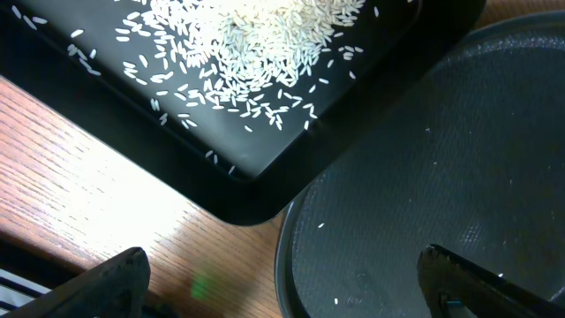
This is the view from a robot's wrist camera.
**Question:** I want to know how far the spot at pixel (41, 199) is from the camera.
**Answer:** 0.187 m

**Question:** What is the depth value of the spot at pixel (207, 116)?
**Answer:** 0.180 m

**Question:** How far back from the lens is the spot at pixel (48, 134)?
**Answer:** 0.172 m

**Question:** Estimate the camera's range to the spot at pixel (354, 89).
**Answer:** 0.186 m

**Question:** Under 0.094 m from the camera, the spot at pixel (267, 138)? Yes or no?
**Answer:** No

**Question:** If you measured straight from the spot at pixel (41, 199) to the spot at pixel (267, 138) with a ruler, what would you get?
**Answer:** 0.155 m

**Question:** How much distance separates the camera from the spot at pixel (291, 45)?
**Answer:** 0.170 m

